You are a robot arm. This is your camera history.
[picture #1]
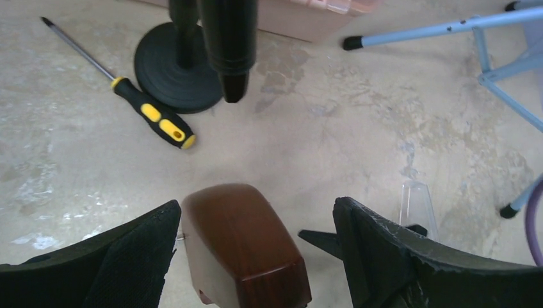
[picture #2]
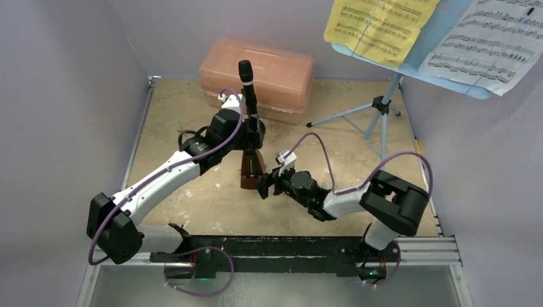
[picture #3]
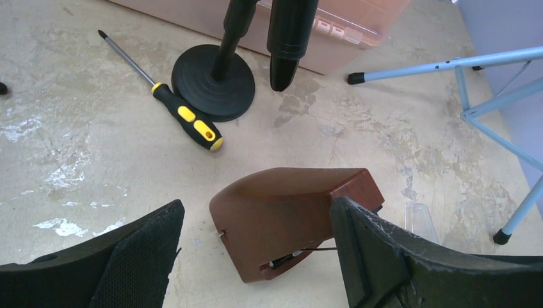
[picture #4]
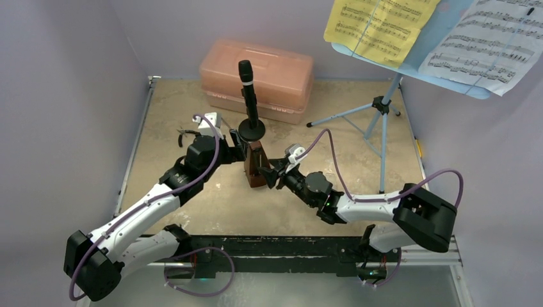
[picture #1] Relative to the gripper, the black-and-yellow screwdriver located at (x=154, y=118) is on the left.
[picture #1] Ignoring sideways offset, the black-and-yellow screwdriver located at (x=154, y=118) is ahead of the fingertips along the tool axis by 14.1 cm.
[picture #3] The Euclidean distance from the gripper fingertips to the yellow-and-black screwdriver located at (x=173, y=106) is 22.1 cm.
